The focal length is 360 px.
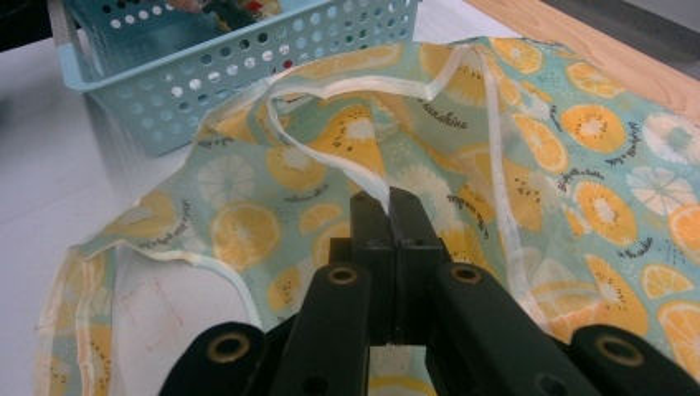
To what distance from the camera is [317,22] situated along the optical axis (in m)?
0.280

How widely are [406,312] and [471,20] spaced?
0.387 meters

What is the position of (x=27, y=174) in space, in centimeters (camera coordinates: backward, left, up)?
(-30.2, 27.3, 2.0)

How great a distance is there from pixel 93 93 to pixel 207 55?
0.078 metres

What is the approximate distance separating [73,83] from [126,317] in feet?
0.515

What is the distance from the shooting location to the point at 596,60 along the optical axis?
1.191 ft

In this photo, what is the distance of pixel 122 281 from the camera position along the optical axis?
0.243m

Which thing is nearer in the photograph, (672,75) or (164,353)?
(164,353)

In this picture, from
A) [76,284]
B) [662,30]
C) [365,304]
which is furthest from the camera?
[662,30]

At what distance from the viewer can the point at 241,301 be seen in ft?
0.753

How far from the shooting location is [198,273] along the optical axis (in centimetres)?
24.3

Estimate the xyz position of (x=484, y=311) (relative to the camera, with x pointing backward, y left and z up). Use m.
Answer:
(-0.062, -0.023, -0.020)

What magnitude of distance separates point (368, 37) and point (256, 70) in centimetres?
10.5

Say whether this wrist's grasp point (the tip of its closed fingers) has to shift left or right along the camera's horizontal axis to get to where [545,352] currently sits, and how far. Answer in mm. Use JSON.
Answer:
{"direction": "right", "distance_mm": 20}

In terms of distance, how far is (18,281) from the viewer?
0.248m

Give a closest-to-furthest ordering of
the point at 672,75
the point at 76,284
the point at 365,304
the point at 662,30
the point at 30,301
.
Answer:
the point at 365,304
the point at 76,284
the point at 30,301
the point at 672,75
the point at 662,30

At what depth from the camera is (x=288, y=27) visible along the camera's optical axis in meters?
0.271

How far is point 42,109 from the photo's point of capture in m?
0.346

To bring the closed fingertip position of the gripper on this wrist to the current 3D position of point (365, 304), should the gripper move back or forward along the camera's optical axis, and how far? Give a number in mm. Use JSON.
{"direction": "back", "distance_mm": 48}

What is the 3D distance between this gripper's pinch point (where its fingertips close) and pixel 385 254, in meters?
0.031

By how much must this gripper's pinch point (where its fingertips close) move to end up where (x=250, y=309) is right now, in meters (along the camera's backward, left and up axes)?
(-0.113, 0.071, -0.064)

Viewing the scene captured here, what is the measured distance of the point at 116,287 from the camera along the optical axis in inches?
9.49

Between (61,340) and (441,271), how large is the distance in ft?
0.754

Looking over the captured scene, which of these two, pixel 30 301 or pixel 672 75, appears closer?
pixel 30 301

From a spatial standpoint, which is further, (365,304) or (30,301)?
(30,301)

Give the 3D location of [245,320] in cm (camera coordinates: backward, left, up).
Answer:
(-22.3, 6.5, -7.7)
